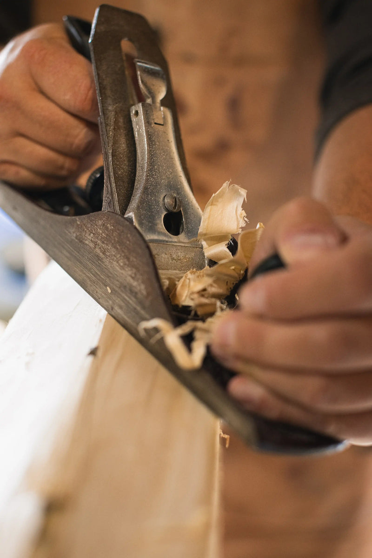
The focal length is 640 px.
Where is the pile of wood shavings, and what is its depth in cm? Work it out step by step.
Pixel: (208, 279)
Endpoints: (176, 361), (241, 189)
Size in pixels = sqrt((241 - 176)^2 + (361 - 189)^2) = 184 px
Real size ≈ 9.5 cm
Distance = focal length * real size / size in pixels = 640 * 9.5 / 184 = 33.0 cm
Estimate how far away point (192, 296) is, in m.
0.317
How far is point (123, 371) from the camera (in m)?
0.318
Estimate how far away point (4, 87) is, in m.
0.455
